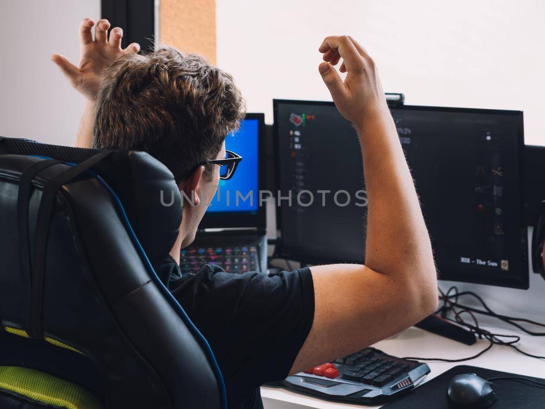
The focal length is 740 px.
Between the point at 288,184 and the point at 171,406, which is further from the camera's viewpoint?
the point at 288,184

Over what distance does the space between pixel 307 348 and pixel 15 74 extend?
1.84 meters

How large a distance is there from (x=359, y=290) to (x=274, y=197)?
1077mm

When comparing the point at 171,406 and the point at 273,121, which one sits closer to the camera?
the point at 171,406

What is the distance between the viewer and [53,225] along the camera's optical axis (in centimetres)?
66

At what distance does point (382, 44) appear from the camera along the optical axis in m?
1.99

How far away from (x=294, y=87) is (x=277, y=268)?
561 millimetres

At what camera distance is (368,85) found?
3.09 ft

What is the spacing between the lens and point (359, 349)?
0.92 metres

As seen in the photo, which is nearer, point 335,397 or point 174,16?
point 335,397

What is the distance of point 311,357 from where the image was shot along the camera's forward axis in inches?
35.4

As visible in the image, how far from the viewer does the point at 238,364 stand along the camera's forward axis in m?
0.88

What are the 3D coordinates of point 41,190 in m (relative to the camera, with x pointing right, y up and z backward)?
(-0.21, 0.01, -0.67)

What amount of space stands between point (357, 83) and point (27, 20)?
5.66ft

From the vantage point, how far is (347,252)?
1.75 meters

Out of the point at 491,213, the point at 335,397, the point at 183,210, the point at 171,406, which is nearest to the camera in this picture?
the point at 171,406

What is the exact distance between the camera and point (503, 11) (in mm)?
1794

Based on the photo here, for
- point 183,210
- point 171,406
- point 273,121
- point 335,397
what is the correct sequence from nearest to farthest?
1. point 171,406
2. point 183,210
3. point 335,397
4. point 273,121

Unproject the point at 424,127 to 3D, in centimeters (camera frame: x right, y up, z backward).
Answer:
(33, 17, -160)

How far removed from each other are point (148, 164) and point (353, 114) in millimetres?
326

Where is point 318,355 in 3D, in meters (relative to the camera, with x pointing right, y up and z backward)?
(0.06, -0.18, -0.90)

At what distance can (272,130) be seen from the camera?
1.91 m

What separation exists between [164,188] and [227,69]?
5.25 feet
